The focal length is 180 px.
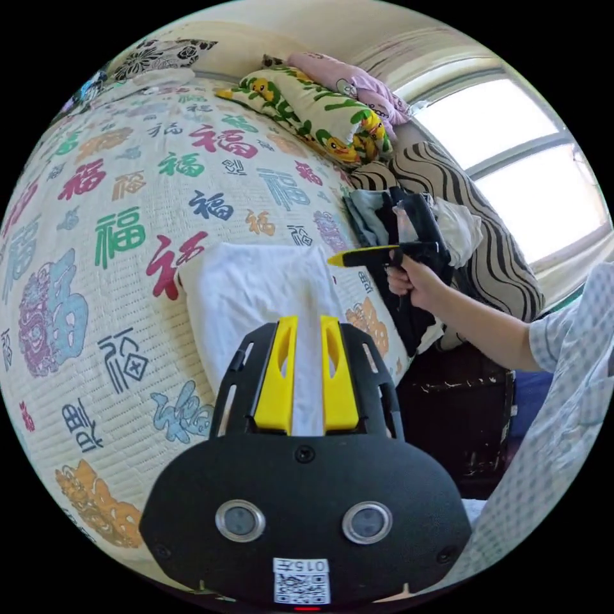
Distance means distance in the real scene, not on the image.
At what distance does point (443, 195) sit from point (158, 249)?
1.039m

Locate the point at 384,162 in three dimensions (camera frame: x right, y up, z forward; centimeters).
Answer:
(41.7, 85.3, 74.8)

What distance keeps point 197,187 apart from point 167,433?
425mm

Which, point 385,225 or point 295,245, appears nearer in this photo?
point 295,245

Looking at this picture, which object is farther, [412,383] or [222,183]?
[412,383]

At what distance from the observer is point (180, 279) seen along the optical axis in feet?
0.708

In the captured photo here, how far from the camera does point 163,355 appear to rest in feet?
0.591

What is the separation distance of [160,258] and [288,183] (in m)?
0.414

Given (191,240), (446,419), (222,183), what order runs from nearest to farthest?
1. (191,240)
2. (222,183)
3. (446,419)

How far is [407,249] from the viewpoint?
250 millimetres

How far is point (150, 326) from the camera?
0.179 meters

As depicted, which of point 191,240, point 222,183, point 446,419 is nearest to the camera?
point 191,240

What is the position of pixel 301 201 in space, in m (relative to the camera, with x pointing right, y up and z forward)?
(-0.024, 0.320, 0.456)

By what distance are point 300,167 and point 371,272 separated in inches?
18.35

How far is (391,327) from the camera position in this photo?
0.552 metres

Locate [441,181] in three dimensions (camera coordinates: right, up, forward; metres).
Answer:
(0.630, 0.636, 0.577)

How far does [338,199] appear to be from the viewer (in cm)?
61.8

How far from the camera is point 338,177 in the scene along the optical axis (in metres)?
0.721

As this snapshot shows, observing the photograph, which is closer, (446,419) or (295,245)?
(295,245)

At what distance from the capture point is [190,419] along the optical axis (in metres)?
0.178

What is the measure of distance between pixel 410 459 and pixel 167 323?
0.893 feet

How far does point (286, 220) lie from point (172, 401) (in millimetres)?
414

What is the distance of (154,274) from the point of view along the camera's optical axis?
0.197m
